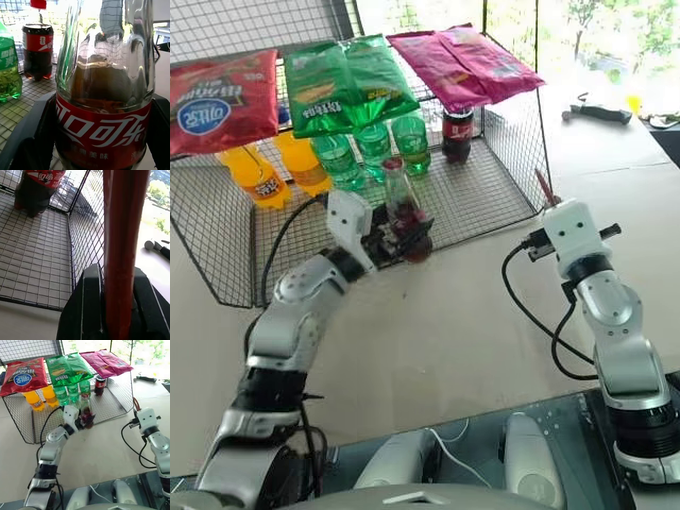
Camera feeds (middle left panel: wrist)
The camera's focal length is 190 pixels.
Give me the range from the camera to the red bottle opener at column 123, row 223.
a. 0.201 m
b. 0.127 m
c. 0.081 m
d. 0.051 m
d

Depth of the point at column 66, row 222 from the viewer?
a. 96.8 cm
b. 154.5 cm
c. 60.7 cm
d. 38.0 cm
d

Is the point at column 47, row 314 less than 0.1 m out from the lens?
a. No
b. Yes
a

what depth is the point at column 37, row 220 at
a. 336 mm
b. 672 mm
a

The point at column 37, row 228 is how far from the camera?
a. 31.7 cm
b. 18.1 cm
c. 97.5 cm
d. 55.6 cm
a

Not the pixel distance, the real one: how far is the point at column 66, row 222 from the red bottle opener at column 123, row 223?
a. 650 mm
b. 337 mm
b

